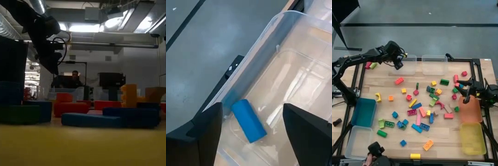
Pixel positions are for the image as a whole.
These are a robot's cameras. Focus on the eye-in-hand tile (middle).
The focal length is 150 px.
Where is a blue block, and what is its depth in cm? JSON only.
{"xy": [248, 121], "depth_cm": 21.7}
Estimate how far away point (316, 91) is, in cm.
22.9
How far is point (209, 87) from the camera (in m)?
1.31
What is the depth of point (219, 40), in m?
1.41
